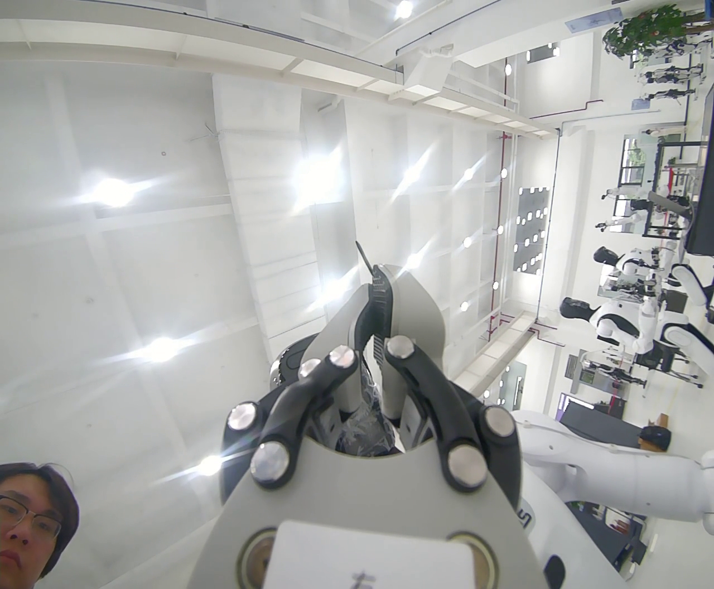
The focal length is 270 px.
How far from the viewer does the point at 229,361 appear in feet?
14.630

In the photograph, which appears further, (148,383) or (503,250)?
(503,250)

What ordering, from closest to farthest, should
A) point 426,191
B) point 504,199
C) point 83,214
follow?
point 83,214, point 426,191, point 504,199

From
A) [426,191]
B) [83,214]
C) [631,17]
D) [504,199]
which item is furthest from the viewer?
[504,199]

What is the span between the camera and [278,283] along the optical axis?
4.593m

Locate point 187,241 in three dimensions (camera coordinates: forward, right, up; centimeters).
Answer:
(389.7, -260.8, 54.3)

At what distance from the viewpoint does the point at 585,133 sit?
832.4cm

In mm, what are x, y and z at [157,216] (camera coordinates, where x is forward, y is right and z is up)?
(3610, -2880, 862)

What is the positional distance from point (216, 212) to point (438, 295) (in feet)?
20.892

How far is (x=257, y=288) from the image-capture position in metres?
4.371

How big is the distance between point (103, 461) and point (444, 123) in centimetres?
991.6

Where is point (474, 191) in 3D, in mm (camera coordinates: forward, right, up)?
(8685, 3700, 2836)

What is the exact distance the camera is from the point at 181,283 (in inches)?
154.04

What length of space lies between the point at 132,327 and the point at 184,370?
0.993m

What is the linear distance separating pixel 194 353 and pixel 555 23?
8.269m

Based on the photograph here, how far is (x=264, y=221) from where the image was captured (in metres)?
4.266

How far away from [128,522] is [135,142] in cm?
564.4

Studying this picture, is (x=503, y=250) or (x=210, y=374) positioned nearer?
(x=210, y=374)

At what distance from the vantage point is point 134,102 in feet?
10.717

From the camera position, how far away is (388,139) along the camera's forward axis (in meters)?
6.025

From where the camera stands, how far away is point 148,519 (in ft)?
12.206

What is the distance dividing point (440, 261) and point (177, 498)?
26.015 ft

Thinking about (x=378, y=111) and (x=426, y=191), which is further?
(x=426, y=191)
